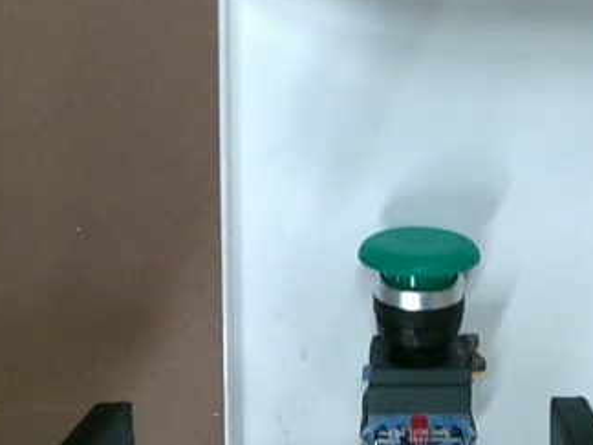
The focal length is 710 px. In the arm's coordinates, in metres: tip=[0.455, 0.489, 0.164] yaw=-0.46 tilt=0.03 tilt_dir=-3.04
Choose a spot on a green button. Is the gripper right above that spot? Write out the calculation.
Green button: pixel (420, 354)
Where the gripper would land: (361, 295)
Offset right in the picture ≈ 0.020 m
Offset up in the picture ≈ -0.009 m
Picture right, in the arm's axes = (cos(yaw), sin(yaw)) = (cos(-0.46), sin(-0.46)) = (0.896, -0.444)
Picture up, in the arm's axes = (-sin(yaw), cos(yaw)) = (0.444, 0.896)
Move = offset right × picture right + offset up × picture up = 0.020 × (0.896, -0.444) + (-0.009) × (0.444, 0.896) = (0.014, -0.017) m
Target = tip + move = (0.455, 0.489) + (0.014, -0.017) = (0.469, 0.472) m
Length of the move = √(0.014² + (-0.017)²) = 0.022 m
Lined up (within 0.02 m)? 0.022 ≥ 0.02, so no
